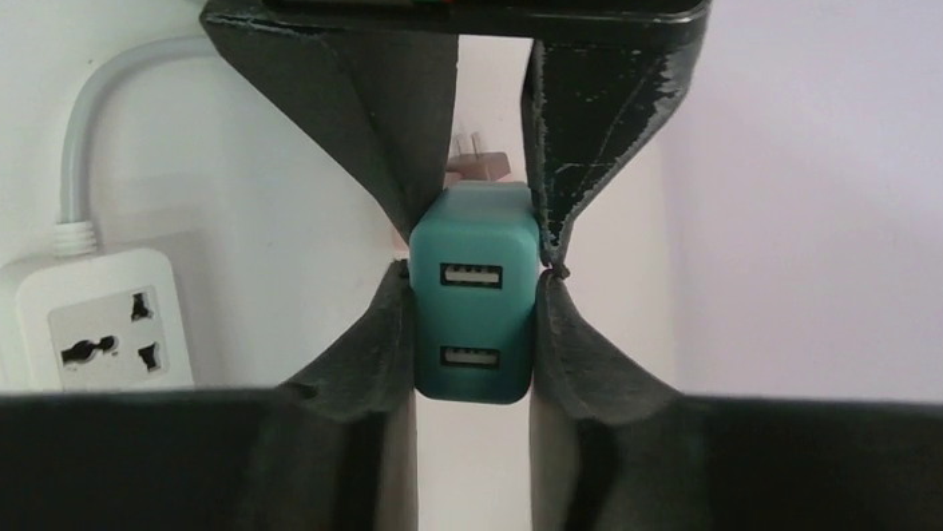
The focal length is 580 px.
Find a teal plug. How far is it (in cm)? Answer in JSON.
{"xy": [475, 237], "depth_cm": 11.2}
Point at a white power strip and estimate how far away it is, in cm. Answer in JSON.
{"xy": [86, 310], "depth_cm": 19.4}
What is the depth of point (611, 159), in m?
0.092
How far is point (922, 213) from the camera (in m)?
0.547
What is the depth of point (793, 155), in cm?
60.4
